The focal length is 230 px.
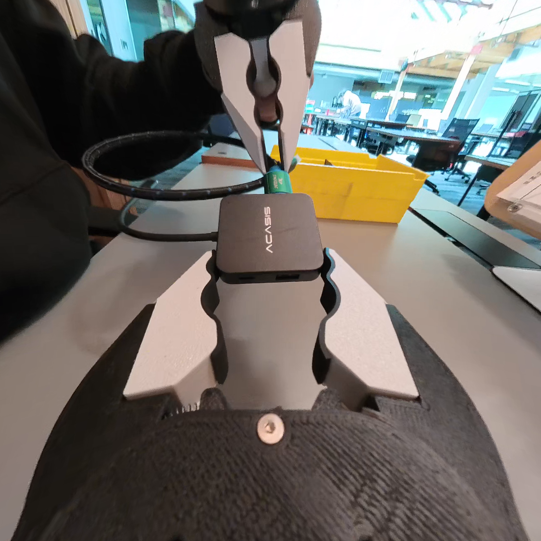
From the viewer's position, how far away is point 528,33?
4411 mm

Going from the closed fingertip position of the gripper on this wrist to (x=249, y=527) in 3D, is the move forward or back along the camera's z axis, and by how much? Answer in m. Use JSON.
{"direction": "back", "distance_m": 0.115}

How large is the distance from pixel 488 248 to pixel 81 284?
0.644 metres

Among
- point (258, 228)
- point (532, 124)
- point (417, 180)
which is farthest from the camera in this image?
point (532, 124)

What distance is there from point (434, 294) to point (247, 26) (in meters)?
0.339

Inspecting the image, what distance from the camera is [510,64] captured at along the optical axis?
4799 mm

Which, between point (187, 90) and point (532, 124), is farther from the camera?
point (532, 124)

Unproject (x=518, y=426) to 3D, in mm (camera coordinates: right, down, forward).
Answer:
(188, 119, 172)

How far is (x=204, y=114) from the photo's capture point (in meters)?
0.292

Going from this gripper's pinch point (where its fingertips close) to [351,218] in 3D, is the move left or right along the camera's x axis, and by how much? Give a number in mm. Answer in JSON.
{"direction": "right", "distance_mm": 168}

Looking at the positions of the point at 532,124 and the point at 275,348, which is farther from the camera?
the point at 532,124

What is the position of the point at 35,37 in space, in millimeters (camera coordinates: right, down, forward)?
(-255, -253, 247)

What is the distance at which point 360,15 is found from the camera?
4703 mm

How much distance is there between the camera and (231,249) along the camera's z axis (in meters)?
0.126

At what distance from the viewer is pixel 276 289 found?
277 mm

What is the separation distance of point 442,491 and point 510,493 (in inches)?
0.62

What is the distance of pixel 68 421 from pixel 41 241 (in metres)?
0.238

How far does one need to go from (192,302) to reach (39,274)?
21.7cm

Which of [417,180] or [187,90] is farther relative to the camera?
[417,180]

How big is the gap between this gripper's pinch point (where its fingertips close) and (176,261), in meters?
0.197

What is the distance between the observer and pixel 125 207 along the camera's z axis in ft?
1.569

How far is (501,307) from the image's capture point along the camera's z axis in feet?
0.942

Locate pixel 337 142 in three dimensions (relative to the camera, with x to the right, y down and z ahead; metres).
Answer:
(0.442, -0.851, 1.505)

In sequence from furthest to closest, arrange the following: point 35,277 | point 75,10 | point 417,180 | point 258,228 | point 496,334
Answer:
point 75,10
point 417,180
point 496,334
point 35,277
point 258,228

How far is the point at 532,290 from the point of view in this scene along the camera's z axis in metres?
0.319

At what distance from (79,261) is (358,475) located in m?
0.322

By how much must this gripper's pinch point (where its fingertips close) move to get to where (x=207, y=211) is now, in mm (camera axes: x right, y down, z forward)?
(-124, -103, 296)
